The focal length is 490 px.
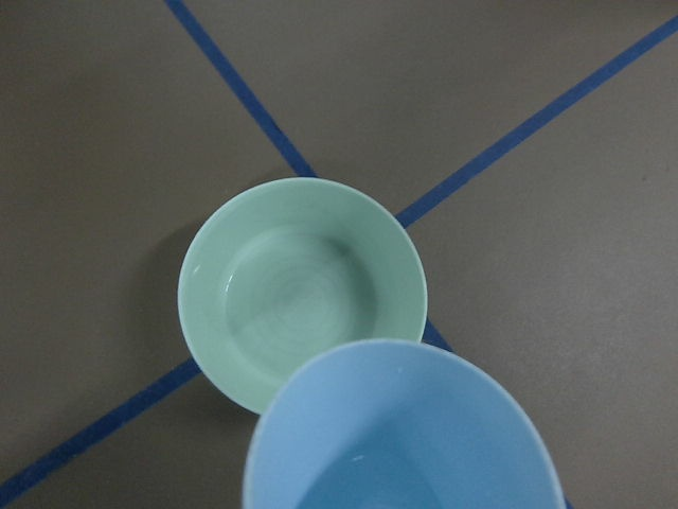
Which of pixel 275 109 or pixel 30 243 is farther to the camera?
pixel 275 109

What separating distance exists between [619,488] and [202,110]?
1.072ft

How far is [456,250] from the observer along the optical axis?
0.973 feet

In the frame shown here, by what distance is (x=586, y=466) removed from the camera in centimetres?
27.2

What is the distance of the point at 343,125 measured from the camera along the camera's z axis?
0.311m

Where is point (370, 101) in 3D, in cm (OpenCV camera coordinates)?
(2.0, -9.8, 31.8)

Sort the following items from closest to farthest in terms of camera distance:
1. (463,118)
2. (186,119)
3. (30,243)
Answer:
(30,243), (186,119), (463,118)

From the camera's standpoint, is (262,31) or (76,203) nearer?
(76,203)

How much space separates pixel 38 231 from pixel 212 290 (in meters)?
0.108

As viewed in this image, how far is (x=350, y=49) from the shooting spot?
32.7 cm

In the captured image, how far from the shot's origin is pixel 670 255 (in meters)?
0.312

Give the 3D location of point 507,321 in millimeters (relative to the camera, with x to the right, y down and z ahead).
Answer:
(100, 41, 289)

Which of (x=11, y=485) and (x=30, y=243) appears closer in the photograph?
(x=11, y=485)

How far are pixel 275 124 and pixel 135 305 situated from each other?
0.136 m

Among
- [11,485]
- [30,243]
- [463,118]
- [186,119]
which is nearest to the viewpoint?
[11,485]

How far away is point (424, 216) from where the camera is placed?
300 millimetres

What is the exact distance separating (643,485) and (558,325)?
9.8 cm

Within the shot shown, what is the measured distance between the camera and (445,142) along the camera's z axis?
1.035 feet

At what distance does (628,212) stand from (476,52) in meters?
0.147

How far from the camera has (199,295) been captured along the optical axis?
24.7cm

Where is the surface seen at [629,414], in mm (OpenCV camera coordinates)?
(168, 94, 282)

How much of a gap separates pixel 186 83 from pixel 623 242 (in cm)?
29.4

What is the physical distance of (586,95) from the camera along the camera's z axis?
336 millimetres
